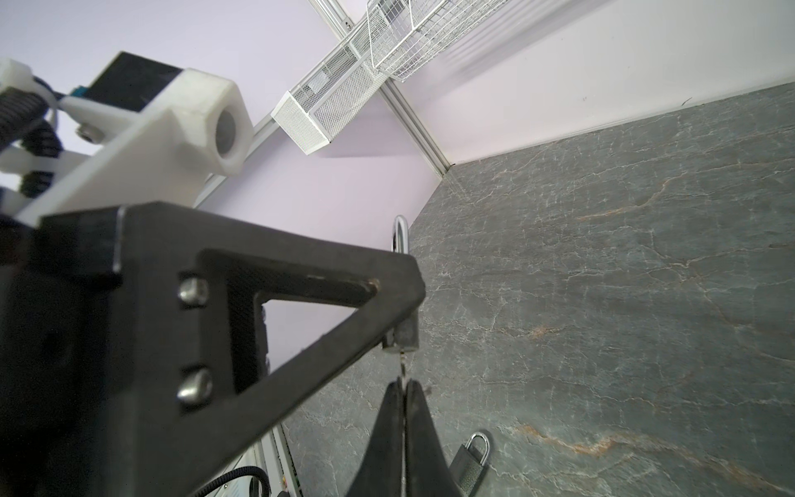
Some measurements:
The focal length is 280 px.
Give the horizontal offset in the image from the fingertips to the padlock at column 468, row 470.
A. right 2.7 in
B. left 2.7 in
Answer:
A.
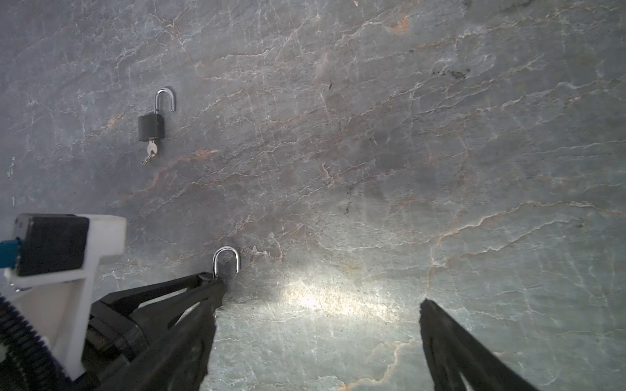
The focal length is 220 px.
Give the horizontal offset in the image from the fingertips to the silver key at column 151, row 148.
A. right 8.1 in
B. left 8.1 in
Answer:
B.
